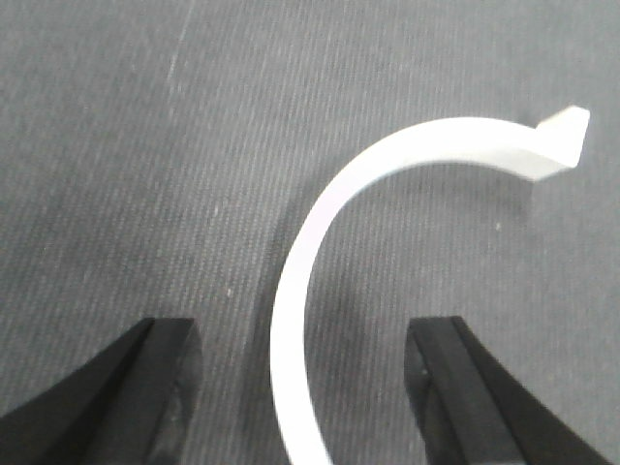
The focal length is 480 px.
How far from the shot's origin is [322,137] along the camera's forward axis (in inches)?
7.61

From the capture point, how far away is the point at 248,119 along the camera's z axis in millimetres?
189

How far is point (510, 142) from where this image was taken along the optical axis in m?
0.184

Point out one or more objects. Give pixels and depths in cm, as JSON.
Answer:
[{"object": "curved white PVC pipe", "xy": [315, 223], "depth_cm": 15.5}]

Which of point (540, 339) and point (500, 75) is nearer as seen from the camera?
point (540, 339)

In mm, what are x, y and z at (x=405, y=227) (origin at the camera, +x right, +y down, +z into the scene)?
(42, 6, 188)

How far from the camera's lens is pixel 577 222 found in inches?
8.16

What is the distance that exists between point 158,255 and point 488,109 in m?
0.155

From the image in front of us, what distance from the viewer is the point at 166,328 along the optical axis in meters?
0.100

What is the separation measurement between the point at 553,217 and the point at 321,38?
12.5 cm

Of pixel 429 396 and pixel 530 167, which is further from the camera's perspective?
pixel 530 167

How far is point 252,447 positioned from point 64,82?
5.59 inches

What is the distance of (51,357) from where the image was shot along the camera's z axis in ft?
0.484

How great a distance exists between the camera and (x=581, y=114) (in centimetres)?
19.1

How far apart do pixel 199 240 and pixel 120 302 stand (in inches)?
1.26

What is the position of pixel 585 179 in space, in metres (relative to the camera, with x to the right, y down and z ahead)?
(0.129, -0.014, 0.216)

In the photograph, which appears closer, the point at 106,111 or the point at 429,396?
the point at 429,396

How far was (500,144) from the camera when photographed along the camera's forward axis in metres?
0.186
